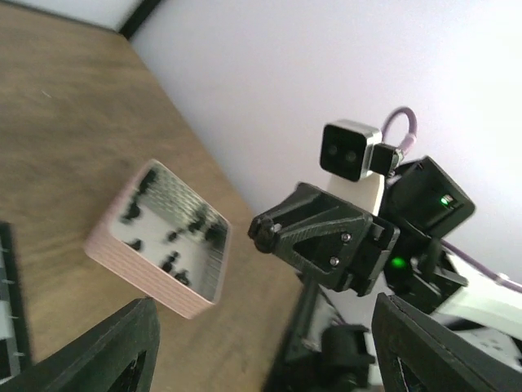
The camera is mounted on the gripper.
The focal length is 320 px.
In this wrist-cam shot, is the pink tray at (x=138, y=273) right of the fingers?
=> no
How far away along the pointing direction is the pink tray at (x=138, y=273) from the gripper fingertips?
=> ~0.239 metres
